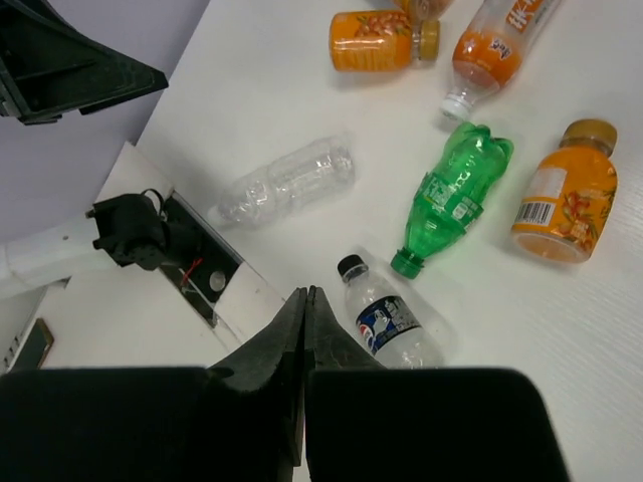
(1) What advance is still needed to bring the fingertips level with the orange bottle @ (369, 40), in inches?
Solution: ~14.1 inches
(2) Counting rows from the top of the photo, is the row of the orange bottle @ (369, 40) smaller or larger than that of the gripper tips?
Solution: Smaller
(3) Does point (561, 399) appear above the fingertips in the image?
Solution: No
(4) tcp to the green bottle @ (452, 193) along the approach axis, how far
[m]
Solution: ~0.185 metres
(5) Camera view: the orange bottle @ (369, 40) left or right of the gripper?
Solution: Right
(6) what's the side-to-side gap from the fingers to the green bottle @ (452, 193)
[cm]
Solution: 12.4 centimetres right
